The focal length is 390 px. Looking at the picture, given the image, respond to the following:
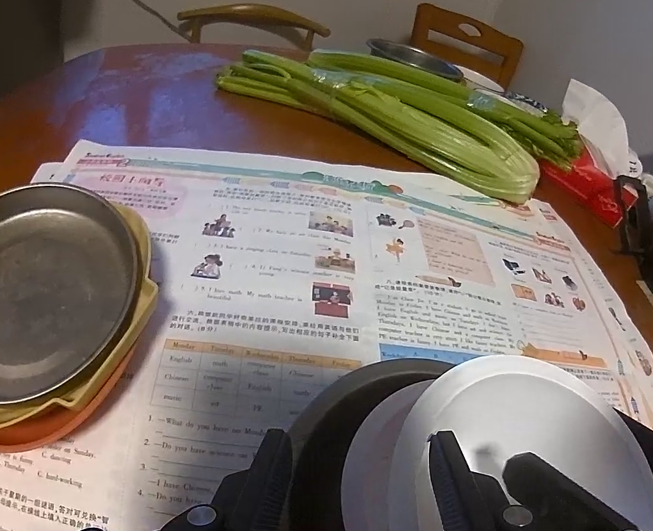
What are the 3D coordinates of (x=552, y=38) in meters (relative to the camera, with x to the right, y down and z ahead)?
(0.696, -0.792, 0.987)

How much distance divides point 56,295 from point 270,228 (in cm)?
15.6

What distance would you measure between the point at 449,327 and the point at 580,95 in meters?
0.460

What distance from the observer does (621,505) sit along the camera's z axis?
9.3 cm

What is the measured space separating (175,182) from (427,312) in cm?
22.3

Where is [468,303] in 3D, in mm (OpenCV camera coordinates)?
(104, 26, 275)

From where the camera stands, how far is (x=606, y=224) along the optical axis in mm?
484

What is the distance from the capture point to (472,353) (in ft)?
0.806

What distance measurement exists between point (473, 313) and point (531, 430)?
0.145 meters

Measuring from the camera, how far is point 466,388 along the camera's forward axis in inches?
4.68

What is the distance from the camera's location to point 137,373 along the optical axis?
188mm

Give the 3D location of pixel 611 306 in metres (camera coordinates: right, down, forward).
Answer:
(0.303, 0.031, 0.342)

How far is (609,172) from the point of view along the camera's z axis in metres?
0.451

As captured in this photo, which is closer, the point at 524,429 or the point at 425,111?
the point at 524,429

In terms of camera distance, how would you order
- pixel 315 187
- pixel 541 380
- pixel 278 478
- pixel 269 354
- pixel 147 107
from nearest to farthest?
pixel 278 478
pixel 541 380
pixel 269 354
pixel 315 187
pixel 147 107

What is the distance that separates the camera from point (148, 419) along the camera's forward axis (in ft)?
0.564

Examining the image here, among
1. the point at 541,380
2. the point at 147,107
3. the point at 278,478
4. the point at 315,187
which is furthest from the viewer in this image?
the point at 147,107

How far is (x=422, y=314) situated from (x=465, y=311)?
37 mm

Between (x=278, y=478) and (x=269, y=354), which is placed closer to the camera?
(x=278, y=478)

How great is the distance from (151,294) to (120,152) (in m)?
0.223

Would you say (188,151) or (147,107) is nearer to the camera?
(188,151)

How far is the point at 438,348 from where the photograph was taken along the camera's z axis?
242 mm

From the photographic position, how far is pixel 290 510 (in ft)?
0.392
